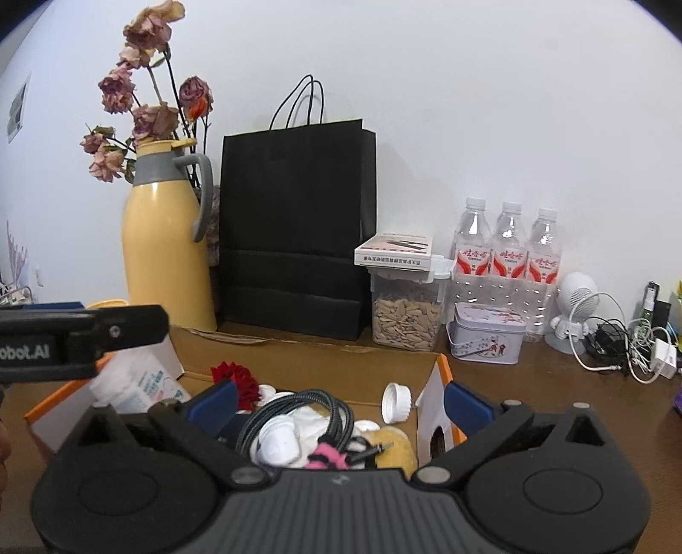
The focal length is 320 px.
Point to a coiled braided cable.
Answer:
(305,399)

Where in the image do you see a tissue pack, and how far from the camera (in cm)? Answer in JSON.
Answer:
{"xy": [136, 383], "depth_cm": 19.8}

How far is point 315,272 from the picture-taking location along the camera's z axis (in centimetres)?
47.7

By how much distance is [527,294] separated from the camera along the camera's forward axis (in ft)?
1.493

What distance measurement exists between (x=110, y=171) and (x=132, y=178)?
0.053 metres

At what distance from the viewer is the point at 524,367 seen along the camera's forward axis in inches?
15.95

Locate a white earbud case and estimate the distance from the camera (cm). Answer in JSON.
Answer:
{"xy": [279, 439], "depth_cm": 19.6}

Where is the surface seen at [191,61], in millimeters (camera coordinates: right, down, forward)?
(-353, -578, 510)

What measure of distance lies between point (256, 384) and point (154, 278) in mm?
229

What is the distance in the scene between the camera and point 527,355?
439 millimetres

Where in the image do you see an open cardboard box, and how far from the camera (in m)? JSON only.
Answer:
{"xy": [307, 362], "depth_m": 0.333}

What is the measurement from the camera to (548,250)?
430mm

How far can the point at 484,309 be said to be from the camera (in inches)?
17.70

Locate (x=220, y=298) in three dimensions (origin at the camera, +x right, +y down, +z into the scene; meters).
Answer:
(-0.222, -0.017, 0.550)

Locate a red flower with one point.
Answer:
(237, 376)

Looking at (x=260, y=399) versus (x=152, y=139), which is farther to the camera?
(x=152, y=139)

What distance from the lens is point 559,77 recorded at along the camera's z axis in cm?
34.5

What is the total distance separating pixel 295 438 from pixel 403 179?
454 mm

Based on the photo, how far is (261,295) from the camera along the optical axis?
0.519 m

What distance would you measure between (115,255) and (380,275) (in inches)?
32.50

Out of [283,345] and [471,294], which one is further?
[471,294]

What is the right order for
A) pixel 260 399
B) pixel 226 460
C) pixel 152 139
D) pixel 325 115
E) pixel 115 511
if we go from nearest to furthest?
pixel 115 511, pixel 226 460, pixel 260 399, pixel 152 139, pixel 325 115
